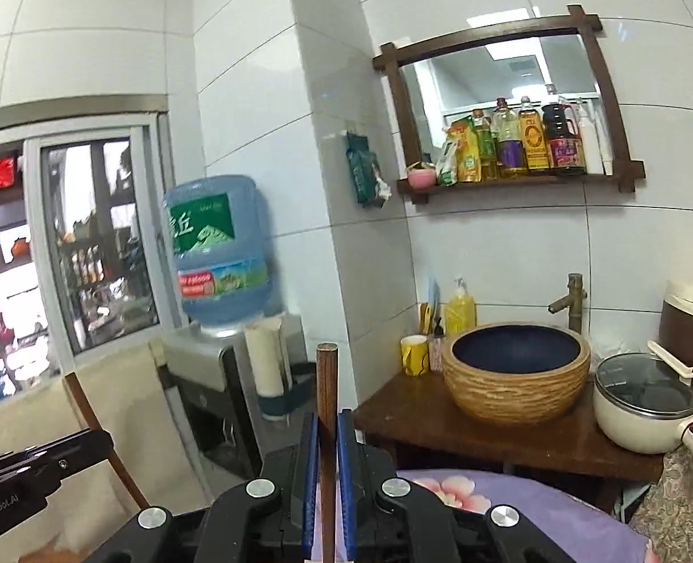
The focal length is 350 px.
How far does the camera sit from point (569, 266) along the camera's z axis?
88.1 centimetres

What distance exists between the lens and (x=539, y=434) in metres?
0.63

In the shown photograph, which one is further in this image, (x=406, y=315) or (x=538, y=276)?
(x=406, y=315)

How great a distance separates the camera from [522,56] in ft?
2.65

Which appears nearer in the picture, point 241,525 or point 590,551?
point 241,525

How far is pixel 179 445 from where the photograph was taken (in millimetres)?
963

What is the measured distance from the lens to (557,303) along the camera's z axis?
2.645 ft

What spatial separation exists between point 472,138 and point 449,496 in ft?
2.91

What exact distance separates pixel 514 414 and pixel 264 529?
71.9 cm

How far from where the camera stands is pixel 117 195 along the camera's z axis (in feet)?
3.02

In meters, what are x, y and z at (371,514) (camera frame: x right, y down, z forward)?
(0.006, 0.052, 0.067)

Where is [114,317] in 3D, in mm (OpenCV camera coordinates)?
(-712, 87, 910)

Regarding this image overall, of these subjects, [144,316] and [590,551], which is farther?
[144,316]

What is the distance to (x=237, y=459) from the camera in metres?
0.95

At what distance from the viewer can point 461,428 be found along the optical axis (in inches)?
28.48

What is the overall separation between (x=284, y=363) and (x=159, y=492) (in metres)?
0.67

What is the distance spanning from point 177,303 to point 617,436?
123.7 cm

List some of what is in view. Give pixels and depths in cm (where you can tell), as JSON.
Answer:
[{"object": "woven basin", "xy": [516, 375]}, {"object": "purple flowered tablecloth", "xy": [578, 541], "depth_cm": 32.4}, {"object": "white pot", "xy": [645, 401]}, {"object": "yellow mug", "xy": [414, 354], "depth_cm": 104.6}]
